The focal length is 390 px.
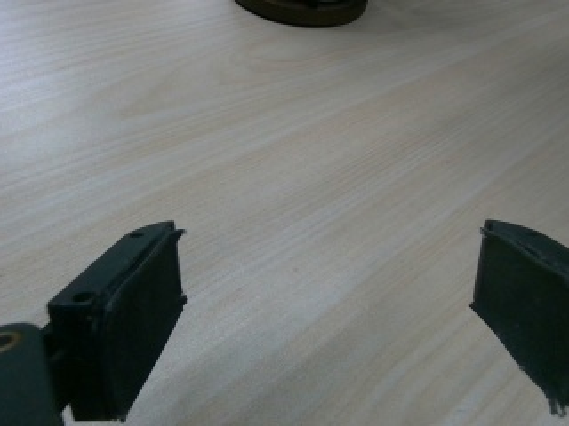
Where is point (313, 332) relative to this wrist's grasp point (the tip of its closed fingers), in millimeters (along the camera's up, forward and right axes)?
(-32, 14, -4)

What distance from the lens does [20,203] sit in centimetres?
14.5

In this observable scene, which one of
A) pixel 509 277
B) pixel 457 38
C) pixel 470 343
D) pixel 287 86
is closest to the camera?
pixel 509 277

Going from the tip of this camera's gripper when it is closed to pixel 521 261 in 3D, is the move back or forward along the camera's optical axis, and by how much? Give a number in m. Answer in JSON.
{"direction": "back", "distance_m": 0.033}

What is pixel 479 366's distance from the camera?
0.412 feet

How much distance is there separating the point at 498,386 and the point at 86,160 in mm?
175

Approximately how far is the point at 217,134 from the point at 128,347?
132 millimetres

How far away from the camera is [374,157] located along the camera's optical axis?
0.186 meters

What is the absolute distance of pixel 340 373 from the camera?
0.119m

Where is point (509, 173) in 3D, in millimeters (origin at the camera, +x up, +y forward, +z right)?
(20, 191, 114)

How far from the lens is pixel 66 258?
0.438 feet

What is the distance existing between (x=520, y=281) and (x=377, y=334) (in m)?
0.058

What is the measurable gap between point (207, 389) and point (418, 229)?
102 millimetres

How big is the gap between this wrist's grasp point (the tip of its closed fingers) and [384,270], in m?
0.043

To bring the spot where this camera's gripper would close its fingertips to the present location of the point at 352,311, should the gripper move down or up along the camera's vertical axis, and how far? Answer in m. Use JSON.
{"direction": "down", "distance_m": 0.027}

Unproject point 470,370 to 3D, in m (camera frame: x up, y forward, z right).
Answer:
(-0.052, 0.124, 0.061)

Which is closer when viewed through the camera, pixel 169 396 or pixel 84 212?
pixel 169 396

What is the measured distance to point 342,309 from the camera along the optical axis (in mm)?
133

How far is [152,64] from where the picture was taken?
0.211 meters

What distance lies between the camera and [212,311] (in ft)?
0.418

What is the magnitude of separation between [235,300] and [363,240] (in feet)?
0.184

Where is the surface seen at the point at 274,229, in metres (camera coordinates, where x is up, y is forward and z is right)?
(-0.007, 0.152, -0.004)

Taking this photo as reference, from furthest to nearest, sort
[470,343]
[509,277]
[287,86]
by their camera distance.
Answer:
[287,86] > [470,343] > [509,277]

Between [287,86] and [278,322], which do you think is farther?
[287,86]

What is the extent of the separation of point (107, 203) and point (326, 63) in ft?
0.505

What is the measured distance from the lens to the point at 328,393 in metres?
0.115
